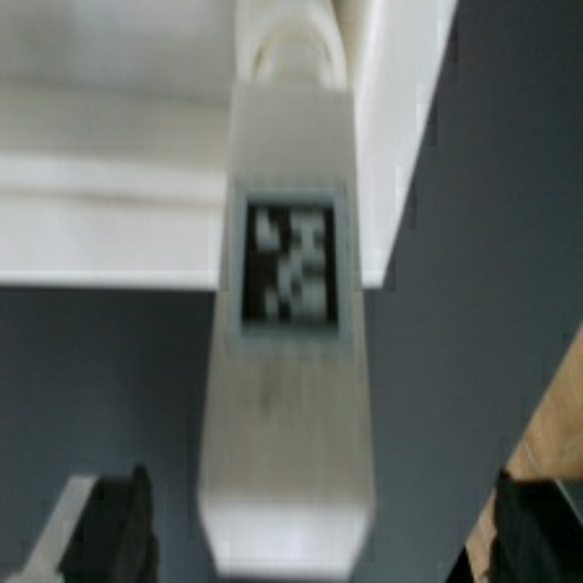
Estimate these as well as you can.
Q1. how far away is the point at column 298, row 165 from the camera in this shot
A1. 0.098 metres

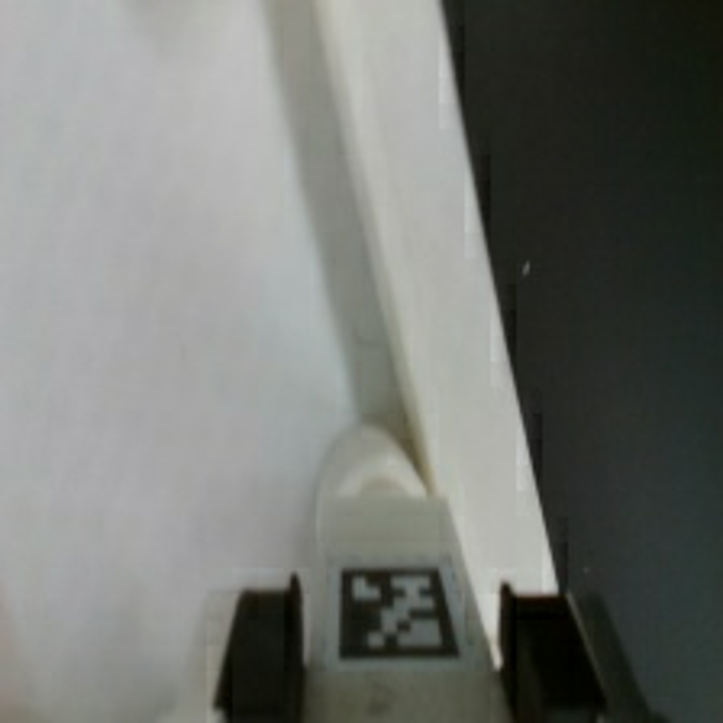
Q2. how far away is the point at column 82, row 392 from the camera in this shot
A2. 0.147 metres

